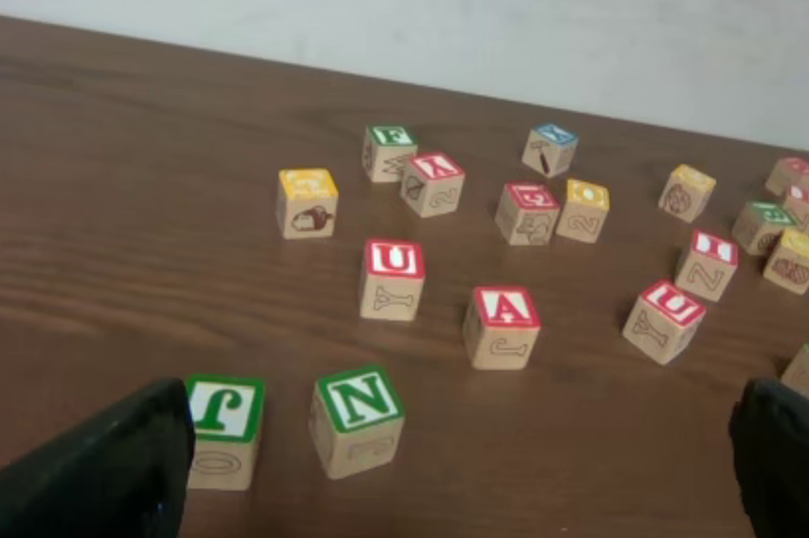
the blue-faced cube at 552,141 lateral offset from the gripper axis	right: 7.4 centimetres
the blue-faced cube at 552,141 axial distance ahead of gripper	39.9 centimetres
